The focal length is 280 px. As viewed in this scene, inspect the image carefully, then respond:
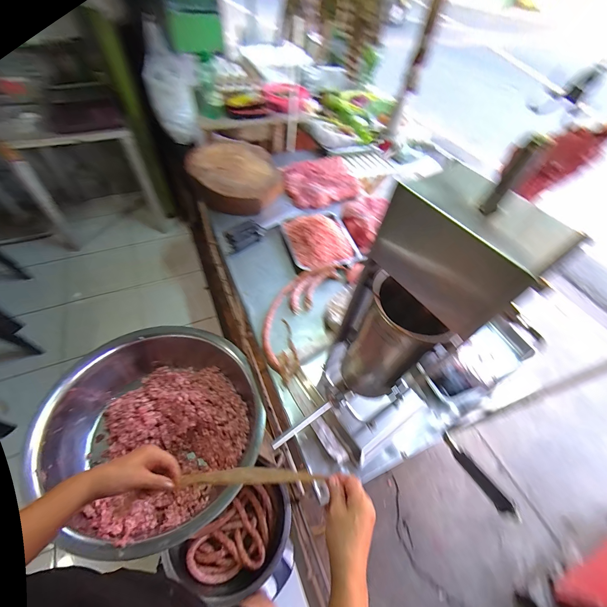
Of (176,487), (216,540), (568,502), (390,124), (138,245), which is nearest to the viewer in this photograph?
(176,487)

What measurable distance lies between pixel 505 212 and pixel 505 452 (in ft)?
5.590

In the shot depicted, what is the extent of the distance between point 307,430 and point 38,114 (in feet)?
6.635

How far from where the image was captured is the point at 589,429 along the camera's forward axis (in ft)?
4.876

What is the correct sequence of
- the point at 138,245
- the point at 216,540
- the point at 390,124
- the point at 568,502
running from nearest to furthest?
the point at 390,124
the point at 216,540
the point at 568,502
the point at 138,245

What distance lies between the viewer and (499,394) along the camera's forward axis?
2.536 ft

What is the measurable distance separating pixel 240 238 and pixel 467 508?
1.495 m

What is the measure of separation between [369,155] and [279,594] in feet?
6.532

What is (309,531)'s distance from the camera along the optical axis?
113.7cm

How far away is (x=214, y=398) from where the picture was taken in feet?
3.004

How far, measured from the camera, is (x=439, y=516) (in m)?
1.233

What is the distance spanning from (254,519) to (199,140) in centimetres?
167.8

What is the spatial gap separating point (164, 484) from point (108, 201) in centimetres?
227.5

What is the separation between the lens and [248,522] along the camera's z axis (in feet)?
3.451

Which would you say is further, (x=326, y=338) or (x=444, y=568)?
(x=444, y=568)

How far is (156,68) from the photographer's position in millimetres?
1224

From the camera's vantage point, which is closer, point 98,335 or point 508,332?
point 508,332

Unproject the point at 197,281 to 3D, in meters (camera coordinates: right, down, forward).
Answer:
(-0.657, -0.136, 1.755)

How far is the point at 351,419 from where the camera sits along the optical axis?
0.727 m

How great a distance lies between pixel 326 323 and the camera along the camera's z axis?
913 mm

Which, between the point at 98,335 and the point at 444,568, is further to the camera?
the point at 98,335

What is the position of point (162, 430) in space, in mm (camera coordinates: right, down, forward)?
(-432, 389, 867)

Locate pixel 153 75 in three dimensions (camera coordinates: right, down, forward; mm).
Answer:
(-710, -1077, 1339)
